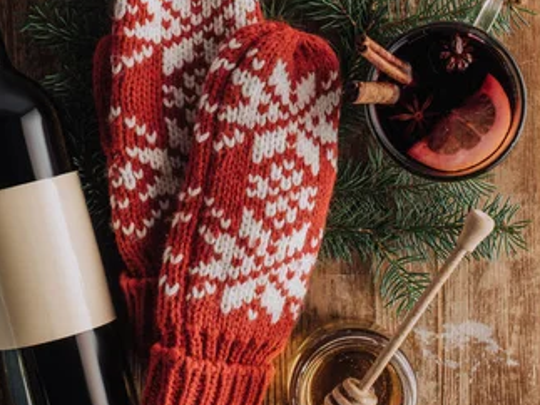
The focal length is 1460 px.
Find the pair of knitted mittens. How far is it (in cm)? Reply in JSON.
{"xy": [214, 179], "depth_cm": 76.8}
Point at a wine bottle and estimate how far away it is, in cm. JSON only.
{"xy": [29, 235], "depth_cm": 74.1}
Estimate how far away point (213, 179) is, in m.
0.769
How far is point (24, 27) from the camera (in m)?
0.815
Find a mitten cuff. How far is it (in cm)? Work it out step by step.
Position in the image: (201, 399)
Endpoints: (142, 397), (261, 402)
Apparent size = √((261 − 142)² + (402 − 397)²) = 119 px
True size ≈ 6.3 cm
Depth = focal length × true size ÷ apparent size = 1460 × 6.3 ÷ 119 = 77.3 cm
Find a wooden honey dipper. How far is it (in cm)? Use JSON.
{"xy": [360, 392], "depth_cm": 78.6}
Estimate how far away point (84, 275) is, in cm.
75.6
